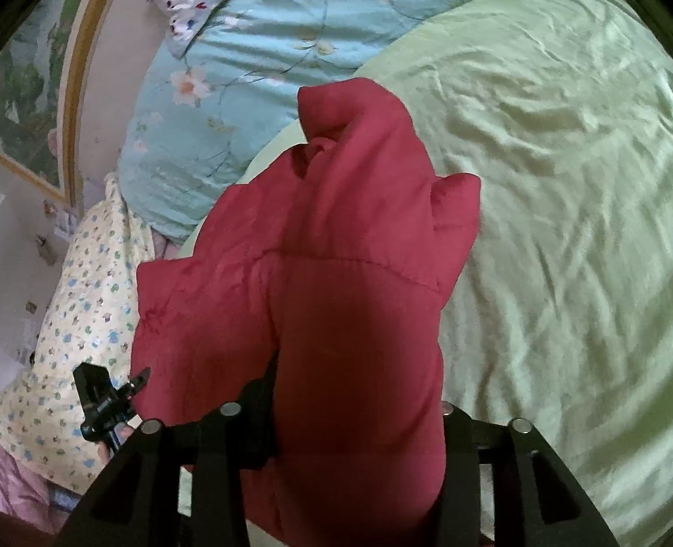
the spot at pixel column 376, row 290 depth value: 93 millimeters.
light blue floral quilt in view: Yes.
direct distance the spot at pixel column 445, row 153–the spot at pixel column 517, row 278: 144 millimeters.
